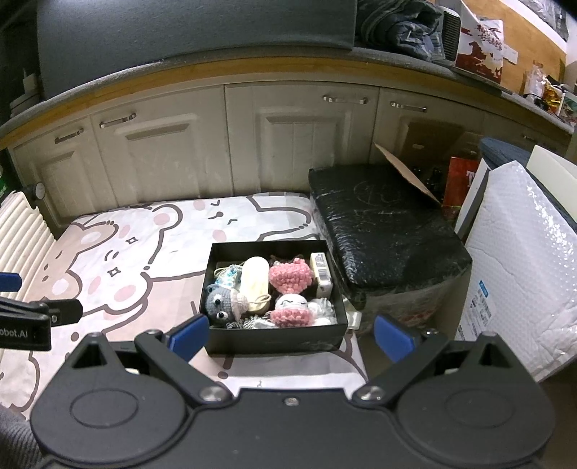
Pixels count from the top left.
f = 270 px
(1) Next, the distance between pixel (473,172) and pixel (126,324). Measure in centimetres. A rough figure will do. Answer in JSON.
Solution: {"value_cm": 75}
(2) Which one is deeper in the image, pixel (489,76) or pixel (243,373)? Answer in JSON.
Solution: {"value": "pixel (489,76)"}
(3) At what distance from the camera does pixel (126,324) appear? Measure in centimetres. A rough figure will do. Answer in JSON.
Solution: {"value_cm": 38}
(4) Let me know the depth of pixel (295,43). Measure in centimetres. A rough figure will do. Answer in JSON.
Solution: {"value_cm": 40}
